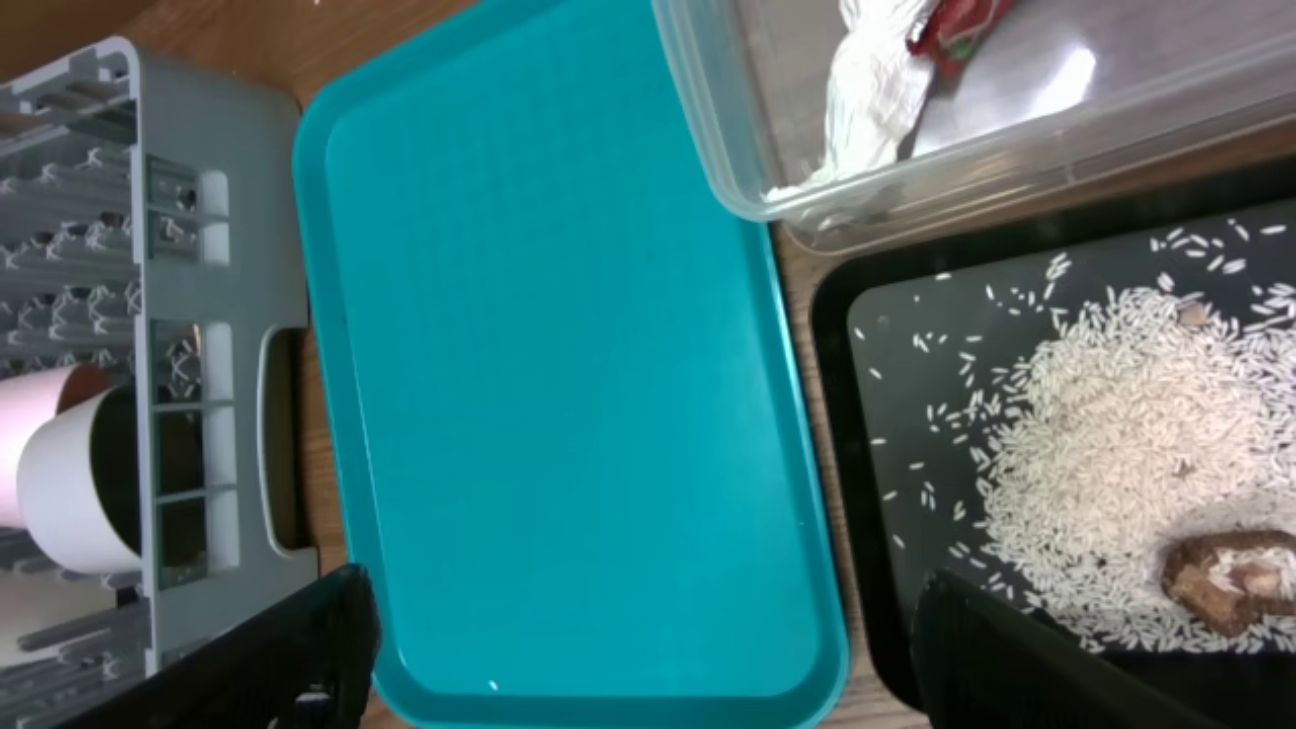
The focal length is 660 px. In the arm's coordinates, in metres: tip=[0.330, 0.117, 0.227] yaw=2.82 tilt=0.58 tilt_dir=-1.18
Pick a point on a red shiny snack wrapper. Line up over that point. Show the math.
Red shiny snack wrapper: pixel (952, 29)
Going straight down, the gripper lands at: (838, 435)
Error right in the picture: about 0.047 m
Error up in the picture: about 0.166 m
Picture right, in the arm's axes = (cos(yaw), sin(yaw)) = (cos(2.82), sin(2.82)) = (-0.949, 0.316)
Picture up, in the arm's axes = (-sin(yaw), cos(yaw)) = (-0.316, -0.949)
Move = error right * picture right + error up * picture up = 0.047 * (-0.949, 0.316) + 0.166 * (-0.316, -0.949) = (-0.097, -0.143) m
Target = tip + move = (0.330, 0.117) + (-0.097, -0.143) = (0.233, -0.026) m
Length of the move = sqrt((-0.097)^2 + (-0.143)^2) = 0.173 m
Lined up before the move (within 0.02 m)? 0.173 >= 0.02, so no
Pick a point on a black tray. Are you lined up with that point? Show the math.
Black tray: pixel (1230, 685)
Going straight down, the gripper lands at: (838, 435)
Error right in the picture: about 0.144 m
Error up in the picture: about -0.087 m
Picture right, in the arm's axes = (cos(yaw), sin(yaw)) = (cos(2.82), sin(2.82)) = (-0.949, 0.316)
Picture up, in the arm's axes = (-sin(yaw), cos(yaw)) = (-0.316, -0.949)
Move = error right * picture right + error up * picture up = 0.144 * (-0.949, 0.316) + (-0.087) * (-0.316, -0.949) = (-0.109, 0.128) m
Target = tip + move = (0.330, 0.117) + (-0.109, 0.128) = (0.221, 0.245) m
Length of the move = sqrt((-0.109)^2 + 0.128^2) = 0.168 m
Lined up (within 0.02 m)? 0.168 >= 0.02, so no
